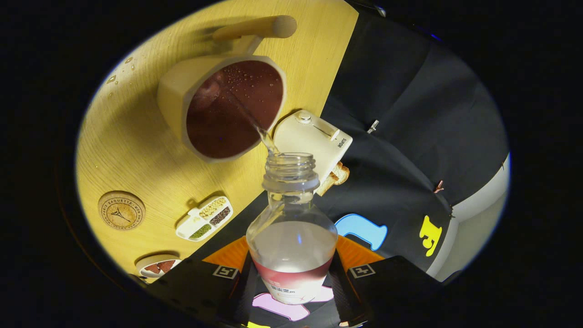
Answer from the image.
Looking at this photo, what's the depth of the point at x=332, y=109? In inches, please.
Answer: about 37 inches
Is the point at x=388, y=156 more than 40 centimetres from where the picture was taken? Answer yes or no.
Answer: yes
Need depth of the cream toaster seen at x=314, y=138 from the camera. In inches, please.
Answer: about 12 inches
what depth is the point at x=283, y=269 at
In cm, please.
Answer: about 7 centimetres
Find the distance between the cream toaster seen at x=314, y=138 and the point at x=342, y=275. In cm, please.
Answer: about 28 centimetres
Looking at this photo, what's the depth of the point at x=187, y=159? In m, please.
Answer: about 0.18 metres
